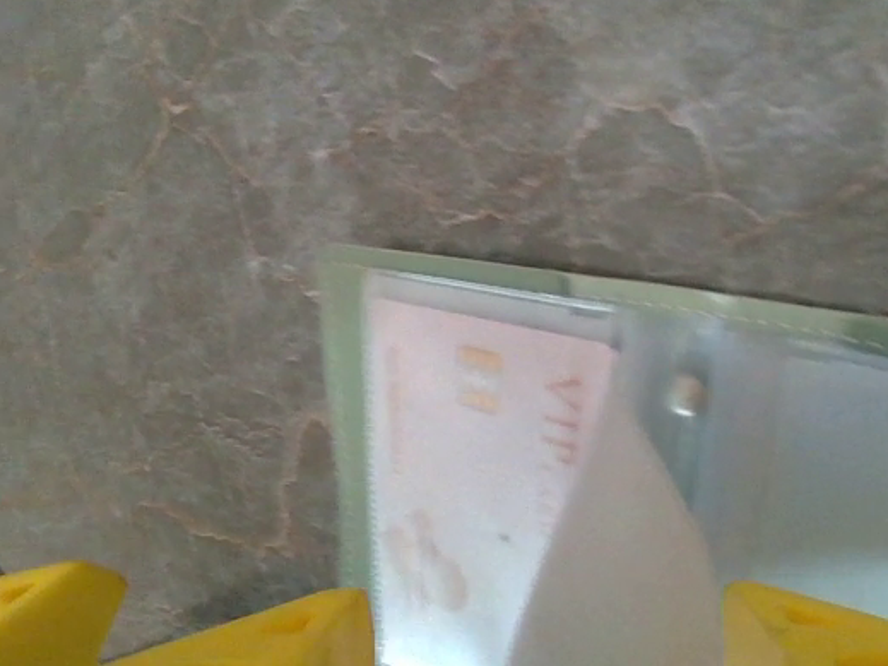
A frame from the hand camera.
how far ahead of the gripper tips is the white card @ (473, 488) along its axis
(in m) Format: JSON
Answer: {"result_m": 0.035}
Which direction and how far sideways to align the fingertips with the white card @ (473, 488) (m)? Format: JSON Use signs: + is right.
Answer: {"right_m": -0.013}
